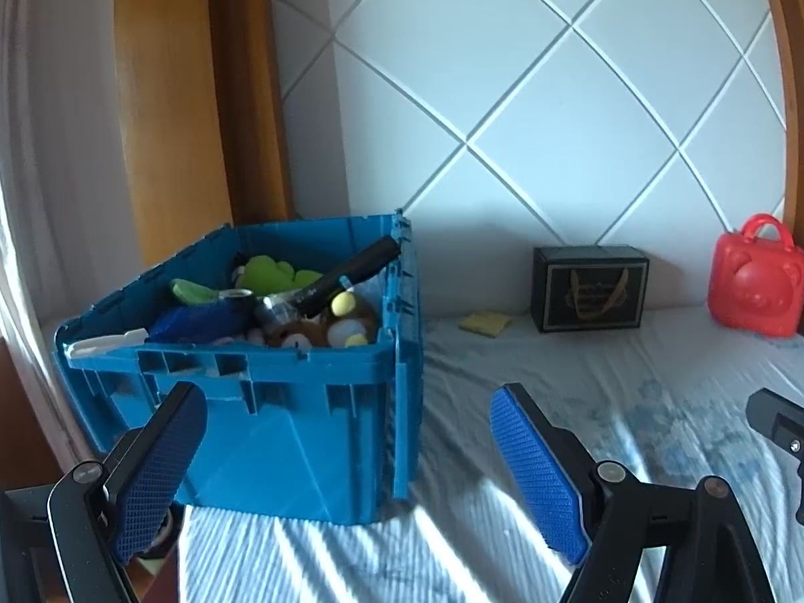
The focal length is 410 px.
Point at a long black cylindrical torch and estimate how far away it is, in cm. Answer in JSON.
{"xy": [352, 268], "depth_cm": 51.7}
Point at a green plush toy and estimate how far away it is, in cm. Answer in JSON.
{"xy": [268, 273], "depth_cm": 84.7}
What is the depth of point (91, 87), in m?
1.073
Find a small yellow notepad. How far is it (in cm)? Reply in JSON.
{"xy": [485, 323], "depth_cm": 95.8}
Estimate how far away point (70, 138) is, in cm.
114.4
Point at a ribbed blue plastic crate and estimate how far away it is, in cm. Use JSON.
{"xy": [292, 418], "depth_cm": 38.8}
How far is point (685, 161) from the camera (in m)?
0.786
